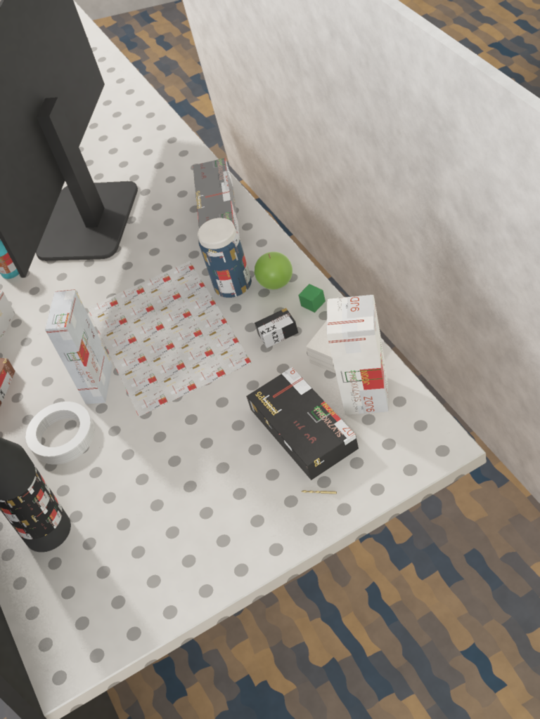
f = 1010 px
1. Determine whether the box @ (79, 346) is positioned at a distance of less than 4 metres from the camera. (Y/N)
Y
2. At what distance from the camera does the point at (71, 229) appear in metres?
2.01 metres
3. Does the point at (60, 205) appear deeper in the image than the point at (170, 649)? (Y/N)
Y
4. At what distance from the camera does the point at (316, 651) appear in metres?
2.13 metres
